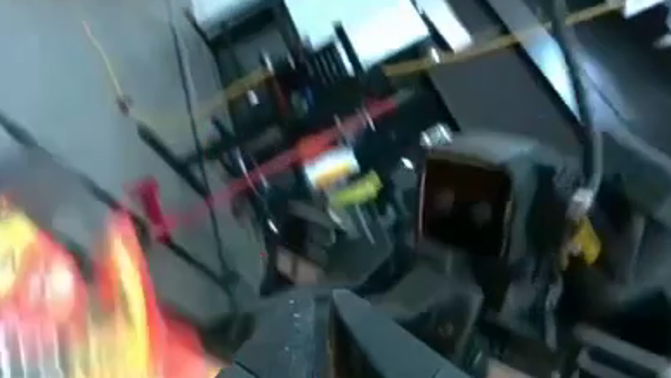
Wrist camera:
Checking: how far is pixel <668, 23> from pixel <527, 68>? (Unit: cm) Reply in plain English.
Measured in 3D, the distance from pixel <668, 23> to pixel <527, 68> is 80.6 centimetres.
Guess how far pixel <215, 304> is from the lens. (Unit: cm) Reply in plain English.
The camera sees pixel <215, 304> at a depth of 288.2 centimetres.
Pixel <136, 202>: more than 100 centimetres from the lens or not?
Yep.
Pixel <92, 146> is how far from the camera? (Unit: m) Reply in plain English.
The z-distance from the camera to pixel <92, 146> is 2.335 metres.
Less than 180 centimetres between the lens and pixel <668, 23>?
Nope.
